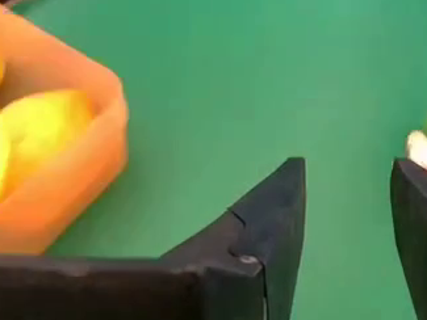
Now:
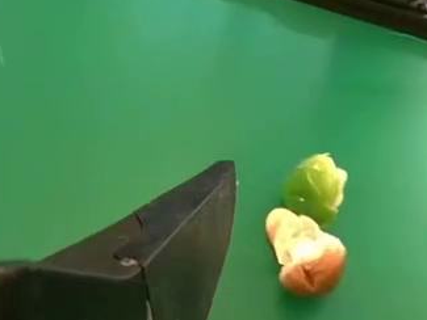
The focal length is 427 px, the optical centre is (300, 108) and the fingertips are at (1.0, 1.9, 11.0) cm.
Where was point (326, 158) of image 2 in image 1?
out of view
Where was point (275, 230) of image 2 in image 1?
[410, 147]
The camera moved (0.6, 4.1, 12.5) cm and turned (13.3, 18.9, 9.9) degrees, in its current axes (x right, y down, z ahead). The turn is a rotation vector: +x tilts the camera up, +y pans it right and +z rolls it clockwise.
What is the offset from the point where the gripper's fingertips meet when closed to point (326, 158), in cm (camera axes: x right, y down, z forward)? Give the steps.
In image 1: out of view, so can't triangulate
Depth ≈ 17.0 cm
Right of the camera = (x − centre x) × depth ÷ focal length = (326 − 300) × 17.0 ÷ 427 = 1.0 cm
Down from the camera = (y − centre y) × depth ÷ focal length = (158 − 108) × 17.0 ÷ 427 = 2.0 cm
From the fingertips = (right, down, depth) − fingertips = (1.0, 2.0, 17.0) − (1.0, 1.9, 11.0) = (0.0, 0.1, 6.0) cm
Would the fingertips close on that exact spot? no
